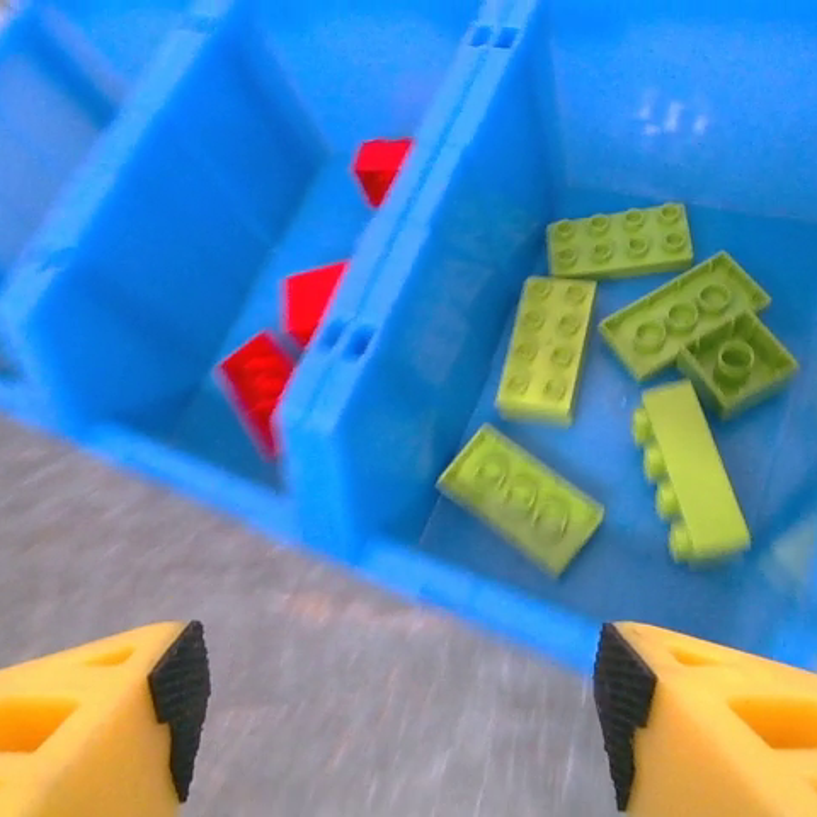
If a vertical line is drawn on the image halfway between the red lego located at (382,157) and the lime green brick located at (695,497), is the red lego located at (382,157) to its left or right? left
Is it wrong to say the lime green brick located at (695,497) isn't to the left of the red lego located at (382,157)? no
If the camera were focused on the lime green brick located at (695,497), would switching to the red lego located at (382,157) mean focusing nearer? no
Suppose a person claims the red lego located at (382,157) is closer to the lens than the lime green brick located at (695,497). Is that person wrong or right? wrong
